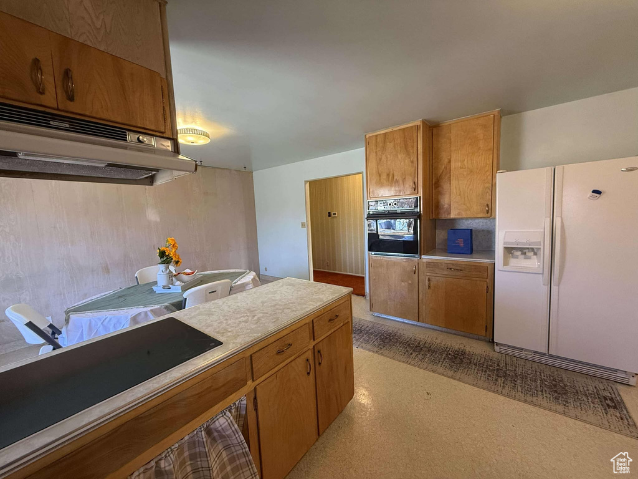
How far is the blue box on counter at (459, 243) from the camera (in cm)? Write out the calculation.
Edge pixels: (459, 228), (459, 254)
True size ~ 28.5 cm
Size in pixels = 254 - 228 = 26 px
Focal length ~ 250 px
Distance from the camera = focal length * true size / size in pixels = 250 * 28.5 / 26 = 274.0 cm
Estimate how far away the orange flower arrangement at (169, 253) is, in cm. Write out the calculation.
Edge pixels: (172, 237), (172, 265)
True size ~ 27.6 cm
Size in pixels = 265 - 237 = 28 px
Distance from the camera = focal length * true size / size in pixels = 250 * 27.6 / 28 = 246.4 cm
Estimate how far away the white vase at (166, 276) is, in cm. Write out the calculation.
Edge pixels: (165, 264), (165, 286)
True size ~ 21.4 cm
Size in pixels = 286 - 264 = 22 px
Distance from the camera = focal length * true size / size in pixels = 250 * 21.4 / 22 = 243.2 cm
